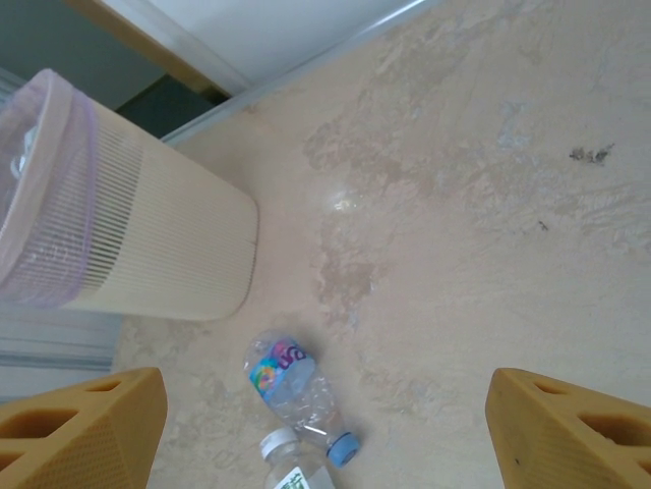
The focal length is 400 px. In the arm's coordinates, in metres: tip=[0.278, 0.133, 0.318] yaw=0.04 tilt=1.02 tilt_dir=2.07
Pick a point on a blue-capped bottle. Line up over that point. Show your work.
Blue-capped bottle: pixel (295, 393)
Going straight down, the gripper lands at: (554, 404)
Offset right in the image ≈ -0.240 m
Offset up in the image ≈ 0.013 m
Image right, in the arm's axes = (cos(yaw), sin(yaw)) = (cos(0.04), sin(0.04)) = (0.999, 0.040)
Image up, in the arm's axes = (-sin(yaw), cos(yaw)) = (-0.040, 0.999)
Move = offset right × image right + offset up × image up = -0.240 × (0.999, 0.040) + 0.013 × (-0.040, 0.999) = (-0.240, 0.003) m
Target = tip + move = (0.278, 0.133) + (-0.240, 0.003) = (0.038, 0.136) m
Length of the move = √((-0.240)² + 0.003²) = 0.240 m
Lined up already (within 0.02 m)? 0.240 ≥ 0.02, so no
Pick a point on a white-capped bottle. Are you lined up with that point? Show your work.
White-capped bottle: pixel (281, 453)
Going straight down, the gripper lands at: (554, 404)
Offset right in the image ≈ -0.258 m
Offset up in the image ≈ -0.047 m
Image right, in the arm's axes = (cos(yaw), sin(yaw)) = (cos(0.04), sin(0.04)) = (0.999, 0.040)
Image up, in the arm's axes = (-sin(yaw), cos(yaw)) = (-0.040, 0.999)
Move = offset right × image right + offset up × image up = -0.258 × (0.999, 0.040) + (-0.047) × (-0.040, 0.999) = (-0.256, -0.057) m
Target = tip + move = (0.278, 0.133) + (-0.256, -0.057) = (0.022, 0.076) m
Length of the move = √((-0.256)² + (-0.057)²) = 0.262 m
Lined up (within 0.02 m)? 0.262 ≥ 0.02, so no
